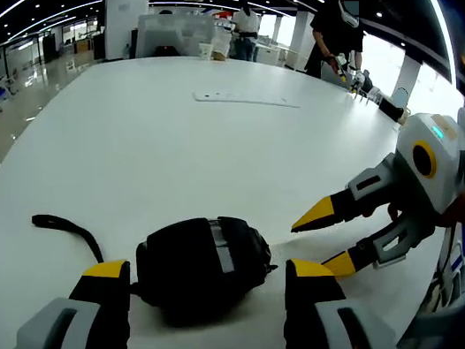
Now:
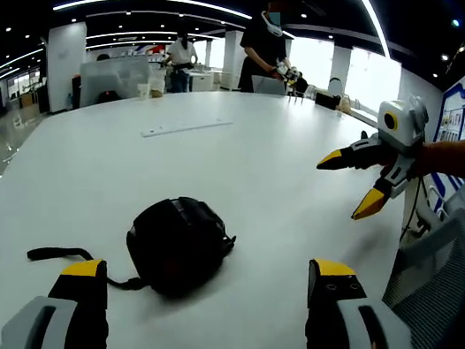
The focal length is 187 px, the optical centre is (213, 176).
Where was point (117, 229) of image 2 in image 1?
[137, 208]
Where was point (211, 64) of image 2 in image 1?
[279, 39]
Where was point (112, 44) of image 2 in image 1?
[177, 3]
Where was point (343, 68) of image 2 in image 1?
[410, 80]
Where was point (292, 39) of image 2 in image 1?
[364, 35]
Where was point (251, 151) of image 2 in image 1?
[312, 146]
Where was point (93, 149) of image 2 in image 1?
[135, 105]
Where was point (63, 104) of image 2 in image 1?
[120, 53]
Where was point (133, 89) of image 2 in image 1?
[193, 48]
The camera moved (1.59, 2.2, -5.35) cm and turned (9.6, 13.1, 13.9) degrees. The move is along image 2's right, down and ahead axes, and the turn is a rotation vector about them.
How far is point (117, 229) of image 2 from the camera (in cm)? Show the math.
In image 1: (137, 208)
Lens distortion: too large to triangulate
Depth by eye ≈ 22.1 cm
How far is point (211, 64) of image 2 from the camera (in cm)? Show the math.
In image 1: (279, 39)
Lens distortion: too large to triangulate
Depth by eye ≈ 558.6 cm
